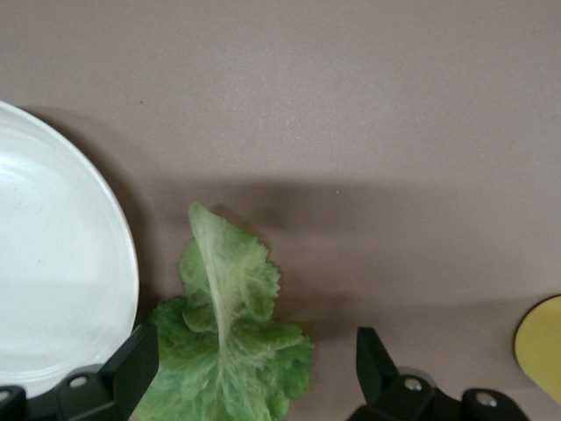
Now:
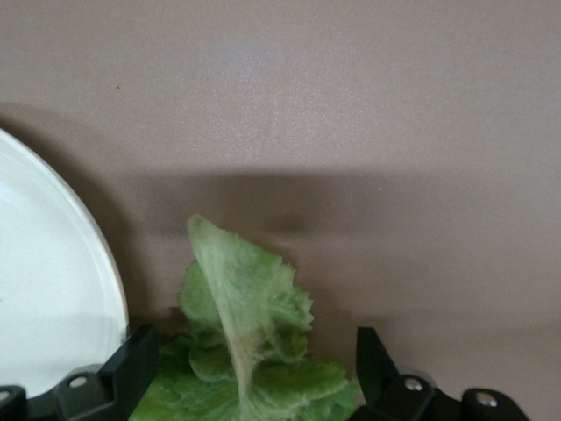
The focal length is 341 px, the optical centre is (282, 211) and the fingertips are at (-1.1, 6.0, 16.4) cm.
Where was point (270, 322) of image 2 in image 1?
[246, 288]
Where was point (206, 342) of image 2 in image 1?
[196, 301]
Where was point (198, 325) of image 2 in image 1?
[191, 288]
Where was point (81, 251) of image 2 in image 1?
[104, 226]
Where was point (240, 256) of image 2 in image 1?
[226, 235]
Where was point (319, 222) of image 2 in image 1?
[289, 215]
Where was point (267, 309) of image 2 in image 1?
[244, 277]
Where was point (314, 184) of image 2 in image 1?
[286, 185]
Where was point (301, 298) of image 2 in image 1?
[271, 272]
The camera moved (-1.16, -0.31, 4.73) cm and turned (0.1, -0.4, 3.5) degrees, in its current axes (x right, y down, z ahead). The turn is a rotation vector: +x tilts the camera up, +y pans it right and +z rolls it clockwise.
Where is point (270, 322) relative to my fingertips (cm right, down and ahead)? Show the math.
Match in image 1: (246, 288)
Lens distortion: small
Corrected for the turn = (246, 288) rotated by (-0.1, 0.4, -3.5) degrees = (253, 291)
Disparity in y = 291 - 322 = -31 px
Pixels from centre = 291 - 211 = 80 px
Depth = (focal length * move down - pixels from centre * move ahead) / disparity = (341 * (-0.31) - 80 * 4.73) / (-31) = (-105.71 - 378.4) / (-31) = -484.11 / (-31) = 15.6 cm
Right of the camera = (x - centre x) * depth / focal length = (270 - 282) * 15.6 / 341 = -0.5 cm
Down from the camera = (y - centre y) * depth / focal length = (322 - 211) * 15.6 / 341 = 5.1 cm
Offset = (right, down, depth) - fingertips = (-0.5, 5.1, 15.6) - (-1.1, 6.0, 16.4) = (0.6, -0.9, -0.8) cm
Would closing now pinch that exact spot? yes
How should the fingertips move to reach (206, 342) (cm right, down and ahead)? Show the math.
Match in image 1: (196, 301)
Lens distortion: small
Corrected for the turn = (196, 301) rotated by (-0.1, 0.4, -3.5) degrees = (204, 306)
Disparity in y = 306 - 342 = -36 px
Pixels from centre = 306 - 211 = 95 px
Depth = (focal length * move down - pixels from centre * move ahead) / disparity = (341 * (-0.31) - 95 * 4.73) / (-36) = (-105.71 - 449.35) / (-36) = -555.06 / (-36) = 15.4 cm
Right of the camera = (x - centre x) * depth / focal length = (206 - 282) * 15.4 / 341 = -3.4 cm
Down from the camera = (y - centre y) * depth / focal length = (342 - 211) * 15.4 / 341 = 5.9 cm
Offset = (right, down, depth) - fingertips = (-3.4, 5.9, 15.4) - (-1.1, 6.0, 16.4) = (-2.3, -0.1, -1.0) cm
Would closing now pinch that exact spot? maybe
